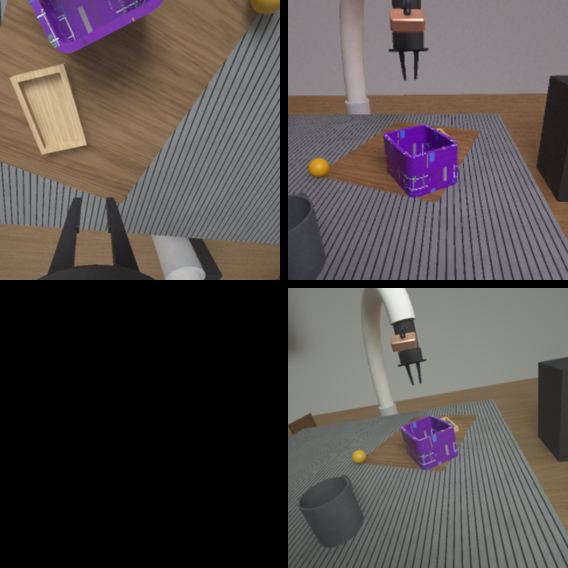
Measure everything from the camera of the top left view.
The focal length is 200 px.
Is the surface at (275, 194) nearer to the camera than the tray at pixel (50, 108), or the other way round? tray at pixel (50, 108)
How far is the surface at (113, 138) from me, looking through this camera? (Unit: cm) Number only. 30.6
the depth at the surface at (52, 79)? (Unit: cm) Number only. 24.4
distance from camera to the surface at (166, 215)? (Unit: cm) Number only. 40.6
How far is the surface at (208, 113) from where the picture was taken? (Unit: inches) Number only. 12.7
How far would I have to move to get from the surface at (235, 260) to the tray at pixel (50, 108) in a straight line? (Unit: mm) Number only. 2609
